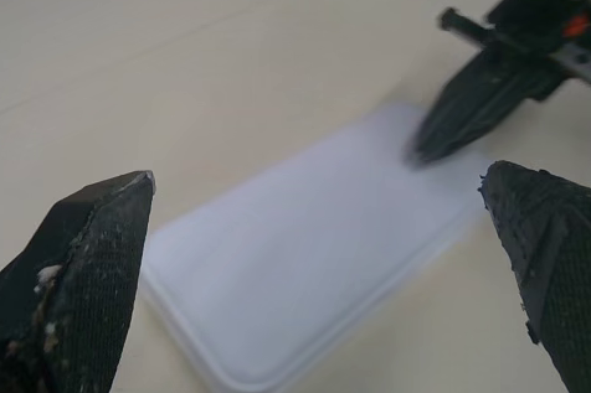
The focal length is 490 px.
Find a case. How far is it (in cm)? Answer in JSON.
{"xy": [307, 270], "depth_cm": 24.5}
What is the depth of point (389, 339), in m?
0.23
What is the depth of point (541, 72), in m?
0.26
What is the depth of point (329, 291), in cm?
23.9
